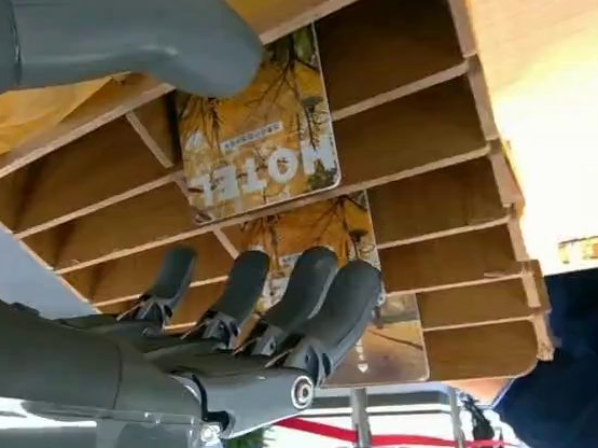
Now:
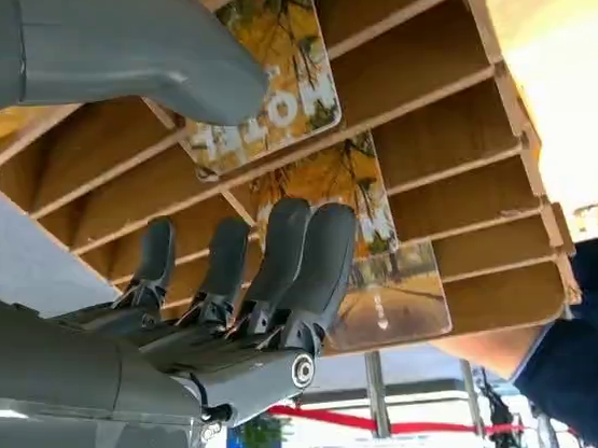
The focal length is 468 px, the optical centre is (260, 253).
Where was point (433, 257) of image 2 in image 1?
[416, 308]
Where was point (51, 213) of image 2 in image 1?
[36, 234]
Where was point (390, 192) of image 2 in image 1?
[380, 246]
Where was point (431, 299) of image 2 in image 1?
[411, 347]
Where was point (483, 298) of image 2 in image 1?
[463, 348]
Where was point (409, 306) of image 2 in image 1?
[390, 352]
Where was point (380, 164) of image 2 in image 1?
[373, 218]
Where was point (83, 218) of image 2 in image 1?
[70, 241]
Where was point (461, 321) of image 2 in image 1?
[439, 369]
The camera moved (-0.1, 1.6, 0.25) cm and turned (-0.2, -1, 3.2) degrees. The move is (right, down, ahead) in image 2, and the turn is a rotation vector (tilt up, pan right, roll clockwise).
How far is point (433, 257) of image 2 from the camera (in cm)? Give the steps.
Same point in image 1: (416, 308)
Lens distortion: small
Without the rotation = (416, 308) rotated by (0.2, 1, -3.2) degrees = (428, 298)
Shift in y = 298 - 257 = 41 px
Pixels from centre = 298 - 253 = 45 px
Depth = (focal length * move down - pixels from centre * move ahead) / shift = (468 * 1.6 - 45 * 0.25) / 41 = (748.8 - 11.25) / 41 = 737.55 / 41 = 18.0 cm
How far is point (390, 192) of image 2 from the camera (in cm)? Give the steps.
Same point in image 1: (380, 246)
Lens distortion: small
Without the rotation = (380, 246) rotated by (0.2, 1, -3.2) degrees = (388, 237)
Shift in y = 237 - 192 = 45 px
Pixels from centre = 237 - 253 = -16 px
Depth = (focal length * move down - pixels from centre * move ahead) / shift = (468 * 1.6 - (-16) * 0.25) / 45 = (748.8 - (-4)) / 45 = 752.8 / 45 = 16.7 cm
